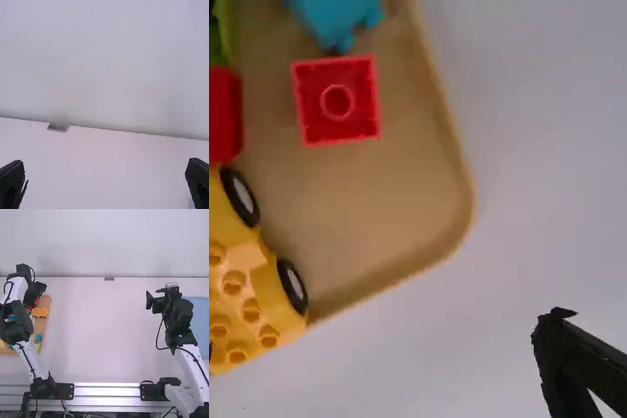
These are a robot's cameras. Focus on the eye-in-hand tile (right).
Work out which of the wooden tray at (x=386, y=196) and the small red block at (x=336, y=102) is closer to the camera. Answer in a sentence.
Of the wooden tray at (x=386, y=196) and the small red block at (x=336, y=102), nearest the camera position is the small red block.
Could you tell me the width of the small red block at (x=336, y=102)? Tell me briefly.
The width of the small red block at (x=336, y=102) is 31mm.
